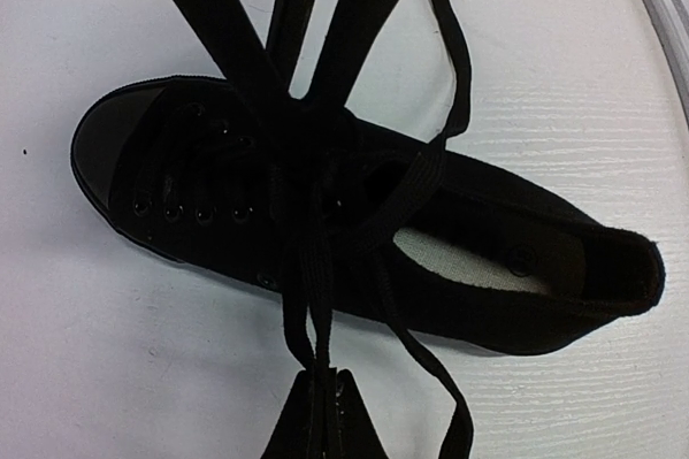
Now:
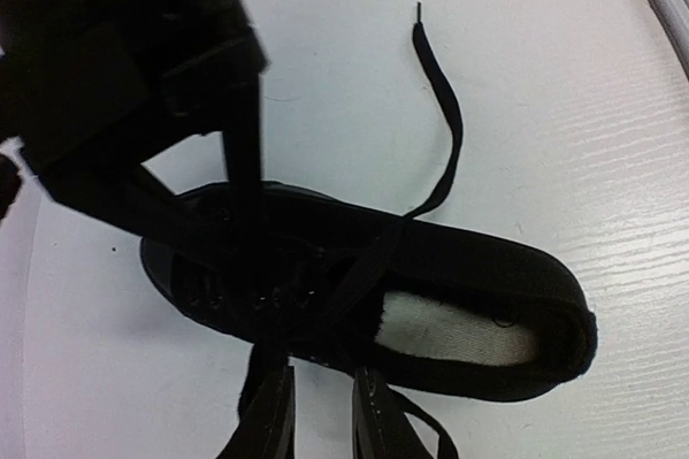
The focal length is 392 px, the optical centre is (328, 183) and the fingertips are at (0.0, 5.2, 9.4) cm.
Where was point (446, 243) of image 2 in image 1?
[478, 171]
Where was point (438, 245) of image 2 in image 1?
[470, 172]
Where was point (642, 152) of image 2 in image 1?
[637, 140]
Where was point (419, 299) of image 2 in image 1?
[430, 239]
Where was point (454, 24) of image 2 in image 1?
out of view
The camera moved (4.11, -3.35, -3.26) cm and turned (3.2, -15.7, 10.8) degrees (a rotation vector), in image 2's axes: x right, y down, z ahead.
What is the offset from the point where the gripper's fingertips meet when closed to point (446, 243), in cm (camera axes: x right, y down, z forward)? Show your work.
Same point in image 1: (478, 171)
Lens distortion: small
Corrected for the turn = (478, 171) rotated by (-3.2, 15.7, -10.8) degrees = (614, 149)
Disparity in x = 614 - 446 = 168 px
Pixels from centre = 614 - 328 = 286 px
Depth = (focal length × move right - pixels from centre × move ahead) / disparity = (392 × 4.11 - 286 × (-3.26)) / 168 = (1611.12 - (-932.36)) / 168 = 2543.48 / 168 = 15.1 cm
Right of the camera ≈ 4.8 cm
Down from the camera ≈ 2.4 cm
Offset = (right, down, depth) - fingertips = (4.8, 2.4, 15.1) - (0.0, 5.2, 9.4) = (4.8, -2.8, 5.7) cm
Would closing now pinch that exact spot? no
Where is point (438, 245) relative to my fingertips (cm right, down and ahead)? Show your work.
Same point in image 1: (470, 172)
Lens distortion: small
Corrected for the turn = (470, 172) rotated by (-3.2, 15.7, -10.8) degrees = (604, 152)
Disparity in x = 604 - 438 = 166 px
Pixels from centre = 604 - 328 = 276 px
Depth = (focal length × move right - pixels from centre × move ahead) / disparity = (392 × 4.11 - 276 × (-3.26)) / 166 = (1611.12 - (-899.76)) / 166 = 2510.88 / 166 = 15.1 cm
Right of the camera ≈ 4.4 cm
Down from the camera ≈ 2.5 cm
Offset = (right, down, depth) - fingertips = (4.4, 2.5, 15.1) - (0.0, 5.2, 9.4) = (4.4, -2.7, 5.7) cm
Would closing now pinch that exact spot? no
